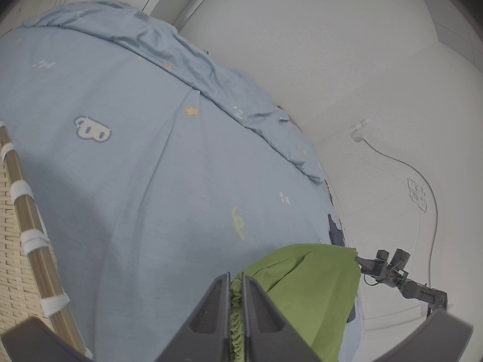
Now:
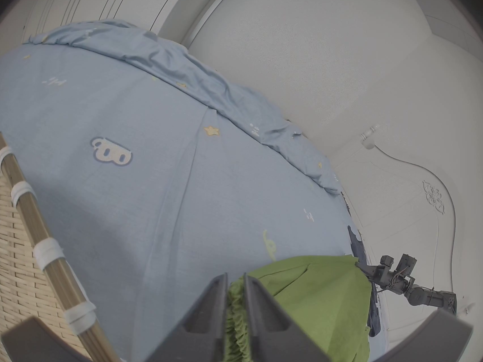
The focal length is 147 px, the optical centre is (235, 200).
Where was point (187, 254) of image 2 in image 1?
[154, 221]
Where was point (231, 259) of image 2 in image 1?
[196, 229]
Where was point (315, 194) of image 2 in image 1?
[296, 180]
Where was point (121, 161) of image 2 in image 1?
[100, 138]
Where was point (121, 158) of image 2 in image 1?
[100, 135]
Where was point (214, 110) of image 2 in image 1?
[198, 91]
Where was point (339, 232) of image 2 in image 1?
[317, 218]
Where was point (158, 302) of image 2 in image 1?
[124, 262]
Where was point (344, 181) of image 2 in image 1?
[329, 172]
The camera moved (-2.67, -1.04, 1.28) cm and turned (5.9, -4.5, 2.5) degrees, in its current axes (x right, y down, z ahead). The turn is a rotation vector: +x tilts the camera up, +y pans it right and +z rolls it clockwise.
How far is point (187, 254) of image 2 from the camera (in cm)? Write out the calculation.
In image 1: (154, 221)
Lens distortion: too large to triangulate
Depth by eye ≈ 12.9 cm
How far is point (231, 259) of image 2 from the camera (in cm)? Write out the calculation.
In image 1: (196, 229)
Lens distortion: small
With the camera's turn undone = (196, 229) rotated by (-5.9, 4.5, -2.5) degrees = (209, 246)
Disparity in x = 209 - 231 = -22 px
Pixels from centre = 209 - 235 = -26 px
Depth = (focal length × move right - pixels from centre × move ahead) / disparity = (147 × (-2.67) - (-26) × 1.28) / (-22) = (-392.49 - (-33.28)) / (-22) = -359.21 / (-22) = 16.3 cm
